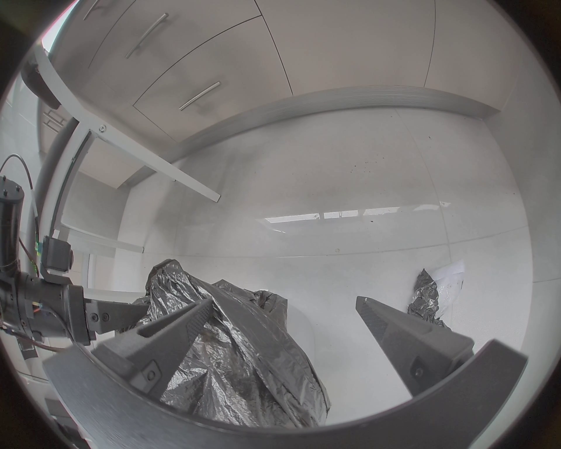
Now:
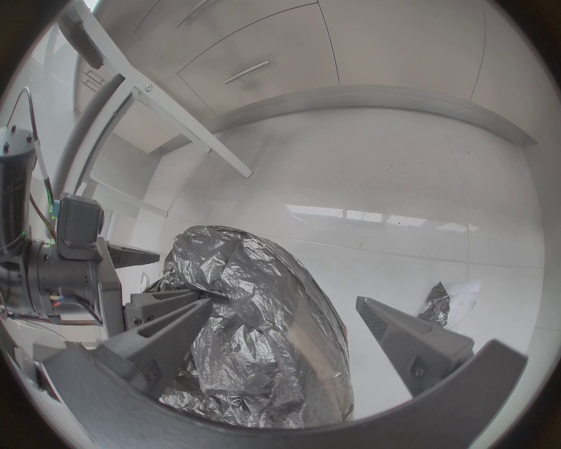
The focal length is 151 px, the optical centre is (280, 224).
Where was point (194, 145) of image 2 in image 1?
[159, 175]
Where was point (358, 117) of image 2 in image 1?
[316, 123]
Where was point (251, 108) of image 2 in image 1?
[210, 130]
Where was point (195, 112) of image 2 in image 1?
[156, 141]
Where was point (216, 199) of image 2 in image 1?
[189, 228]
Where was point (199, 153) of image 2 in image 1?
[166, 182]
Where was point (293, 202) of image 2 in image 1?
[265, 218]
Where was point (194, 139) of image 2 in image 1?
[158, 170]
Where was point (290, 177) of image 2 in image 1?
[258, 194]
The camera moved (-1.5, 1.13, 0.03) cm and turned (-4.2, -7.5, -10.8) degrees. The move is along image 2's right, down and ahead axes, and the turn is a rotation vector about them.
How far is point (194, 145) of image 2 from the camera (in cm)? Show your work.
Match in image 1: (159, 175)
Lens distortion: too large to triangulate
Estimated depth: about 71.7 cm
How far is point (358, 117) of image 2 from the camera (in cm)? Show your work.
Match in image 1: (316, 123)
Lens distortion: too large to triangulate
Estimated depth: about 37.8 cm
